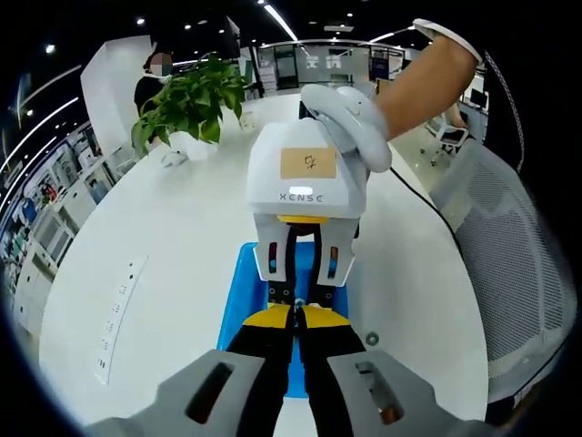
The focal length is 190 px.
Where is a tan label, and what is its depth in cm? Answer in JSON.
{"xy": [300, 163], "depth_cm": 8.6}
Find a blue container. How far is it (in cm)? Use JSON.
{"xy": [247, 295], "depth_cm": 21.6}
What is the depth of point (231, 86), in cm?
42.8
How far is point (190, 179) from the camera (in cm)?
48.2
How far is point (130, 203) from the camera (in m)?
0.45
